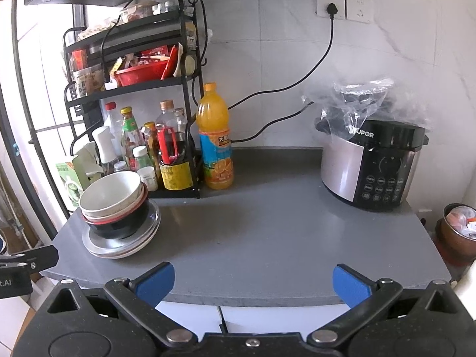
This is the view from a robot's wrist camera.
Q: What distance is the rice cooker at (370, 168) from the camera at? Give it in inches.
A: Its depth is about 19.5 in.
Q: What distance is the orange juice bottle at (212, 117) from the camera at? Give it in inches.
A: Its depth is about 22.1 in.
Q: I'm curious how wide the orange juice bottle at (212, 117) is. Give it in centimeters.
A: I'd put it at 7.4 cm.
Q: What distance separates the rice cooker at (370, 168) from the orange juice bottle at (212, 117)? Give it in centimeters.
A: It comes to 38.5 cm.
